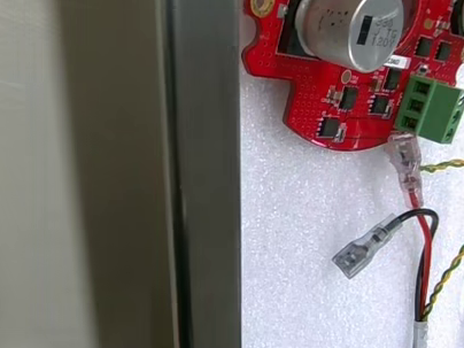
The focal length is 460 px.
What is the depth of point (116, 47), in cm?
9.0
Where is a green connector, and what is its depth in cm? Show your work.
Location: (423, 106)
Edge pixels: (403, 101), (460, 119)
Span in pixels = sqrt((460 - 403)**2 + (119 - 101)**2) = 60 px
Real span ~ 1.8 cm
Distance from the camera = focal length * real span / span in pixels = 460 * 1.8 / 60 = 13.8 cm
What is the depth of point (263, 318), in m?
0.137
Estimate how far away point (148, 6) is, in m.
0.092
